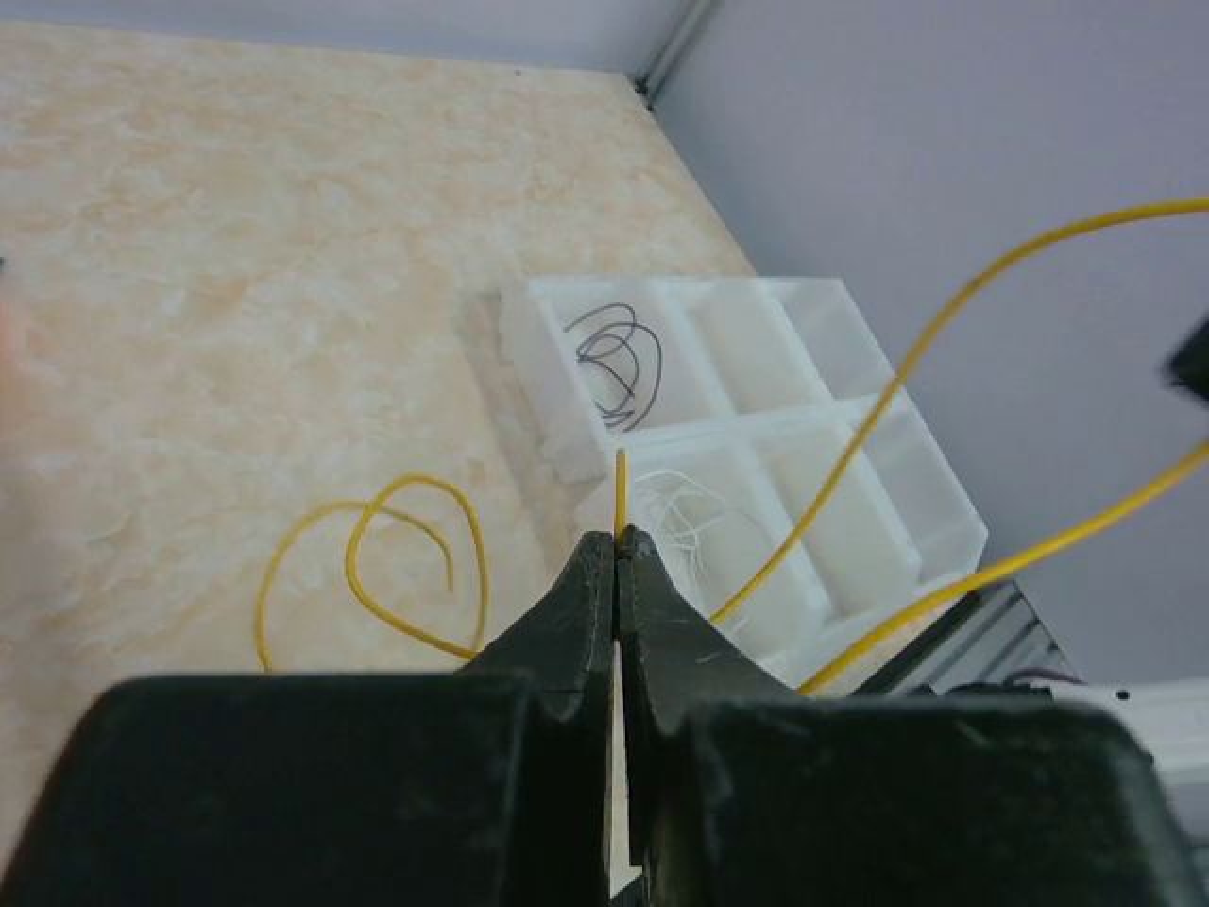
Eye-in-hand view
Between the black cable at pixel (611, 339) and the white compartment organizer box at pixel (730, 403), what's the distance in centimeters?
About 12.8 cm.
